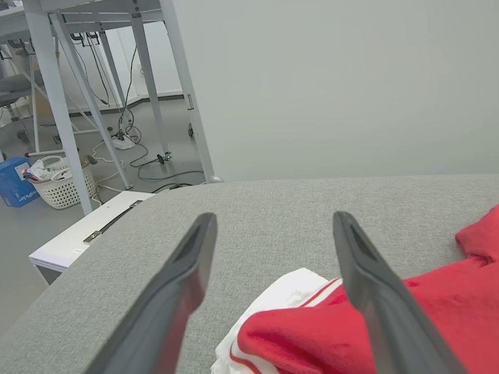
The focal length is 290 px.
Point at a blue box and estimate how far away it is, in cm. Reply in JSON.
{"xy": [17, 191], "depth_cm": 134.3}
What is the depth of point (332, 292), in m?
0.214
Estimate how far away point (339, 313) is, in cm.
18.2
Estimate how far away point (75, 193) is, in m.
1.276
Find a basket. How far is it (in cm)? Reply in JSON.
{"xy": [58, 191], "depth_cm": 123.8}
